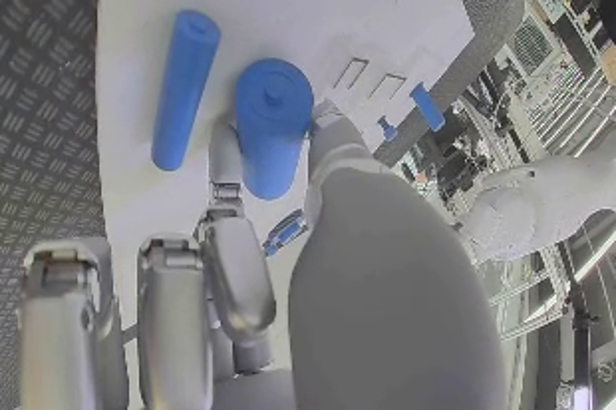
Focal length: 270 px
The thin blue rod seen at (183, 90) sits 75 millimetres from the camera.
The longest side of the thin blue rod seen at (183, 90) is approximately 49 millimetres.
